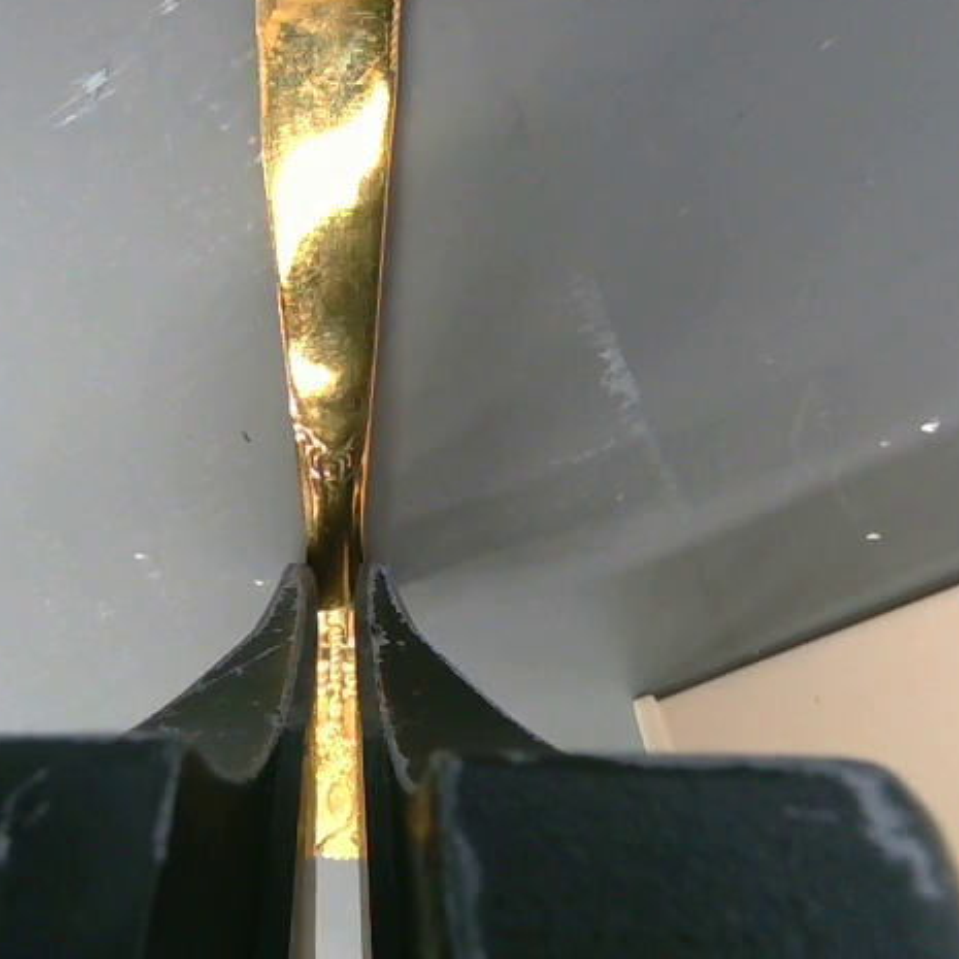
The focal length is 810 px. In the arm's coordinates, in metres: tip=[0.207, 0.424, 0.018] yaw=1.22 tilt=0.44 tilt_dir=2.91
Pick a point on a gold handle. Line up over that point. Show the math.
Gold handle: at (328, 21)
Where the gripper would land: (343, 570)
Gap right in the image ~ -0.002 m
Gap up in the image ~ 0.090 m
Image right, in the arm's axes = (cos(yaw), sin(yaw)) = (cos(1.22), sin(1.22)) = (0.344, 0.939)
Image up, in the arm's axes = (-sin(yaw), cos(yaw)) = (-0.939, 0.344)
Move = gap right * image right + gap up * image up = -0.002 * (0.344, 0.939) + 0.090 * (-0.939, 0.344) = (-0.085, 0.029) m
New position = tip + move = (0.207, 0.424) + (-0.085, 0.029) = (0.122, 0.453) m
Length of the move = sqrt((-0.085)**2 + 0.029**2) = 0.090 m
Lined up before moving (within 0.02 m)? 0.090 >= 0.02, so no
